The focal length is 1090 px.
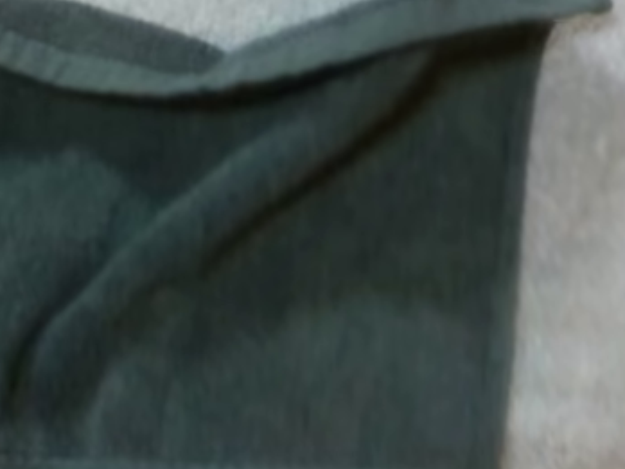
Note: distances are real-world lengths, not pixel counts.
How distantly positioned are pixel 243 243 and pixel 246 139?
0.144 feet

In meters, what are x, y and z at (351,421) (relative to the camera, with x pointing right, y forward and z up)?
(0.013, 0.371, -0.064)

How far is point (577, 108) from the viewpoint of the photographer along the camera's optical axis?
15.84 inches

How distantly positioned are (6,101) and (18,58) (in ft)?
0.06

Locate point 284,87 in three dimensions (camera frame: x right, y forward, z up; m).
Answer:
(-0.010, 0.420, 0.055)

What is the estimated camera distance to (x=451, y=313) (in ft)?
1.24

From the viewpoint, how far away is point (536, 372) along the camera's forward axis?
1.216 feet

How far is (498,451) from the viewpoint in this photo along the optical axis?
14.26 inches

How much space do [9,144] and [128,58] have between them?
0.184 ft

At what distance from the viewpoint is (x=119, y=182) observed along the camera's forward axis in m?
0.41

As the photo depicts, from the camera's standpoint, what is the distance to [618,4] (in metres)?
0.41

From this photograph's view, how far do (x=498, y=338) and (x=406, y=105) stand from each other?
0.10 metres

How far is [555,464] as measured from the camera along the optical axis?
0.36 m

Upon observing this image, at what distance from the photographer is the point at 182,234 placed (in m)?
0.40

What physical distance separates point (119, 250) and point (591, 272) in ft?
0.55

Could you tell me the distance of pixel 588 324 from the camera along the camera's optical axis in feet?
1.23

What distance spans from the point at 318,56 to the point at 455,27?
2.07 inches

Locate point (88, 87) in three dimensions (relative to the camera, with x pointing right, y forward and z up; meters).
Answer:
(-0.086, 0.433, 0.056)
